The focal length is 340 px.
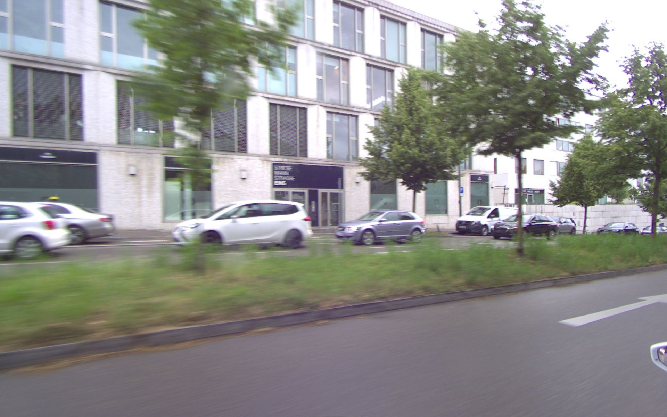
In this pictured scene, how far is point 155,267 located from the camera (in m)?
5.79

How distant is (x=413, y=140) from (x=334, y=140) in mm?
10799

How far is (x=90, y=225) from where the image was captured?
1178 cm

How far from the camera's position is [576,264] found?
8.83m

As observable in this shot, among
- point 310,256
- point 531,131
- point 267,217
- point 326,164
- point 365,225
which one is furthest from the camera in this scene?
point 326,164

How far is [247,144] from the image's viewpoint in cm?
2161

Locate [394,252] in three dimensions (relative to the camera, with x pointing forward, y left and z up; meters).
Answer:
(7.82, -1.35, -0.92)

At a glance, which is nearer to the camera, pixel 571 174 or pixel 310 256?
pixel 310 256

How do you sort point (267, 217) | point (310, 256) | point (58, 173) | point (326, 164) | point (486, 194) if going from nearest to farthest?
point (310, 256), point (267, 217), point (58, 173), point (326, 164), point (486, 194)

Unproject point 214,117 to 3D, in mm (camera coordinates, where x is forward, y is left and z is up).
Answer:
(5729, 2044, 1505)

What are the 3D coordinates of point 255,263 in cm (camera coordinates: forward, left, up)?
(623, 147, -91)

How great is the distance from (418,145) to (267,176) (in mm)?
9641

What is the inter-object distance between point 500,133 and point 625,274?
4742mm

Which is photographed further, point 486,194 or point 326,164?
point 486,194

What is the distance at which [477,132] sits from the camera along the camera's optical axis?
9119 millimetres

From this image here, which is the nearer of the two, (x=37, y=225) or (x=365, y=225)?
(x=37, y=225)

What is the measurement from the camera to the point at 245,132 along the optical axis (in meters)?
21.7

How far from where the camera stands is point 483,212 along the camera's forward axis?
70.1ft

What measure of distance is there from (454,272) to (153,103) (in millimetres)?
5981

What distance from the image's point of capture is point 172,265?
19.9ft

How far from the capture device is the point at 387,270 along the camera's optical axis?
6.10 meters

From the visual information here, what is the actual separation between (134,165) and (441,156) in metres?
16.3

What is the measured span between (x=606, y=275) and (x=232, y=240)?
34.6 feet
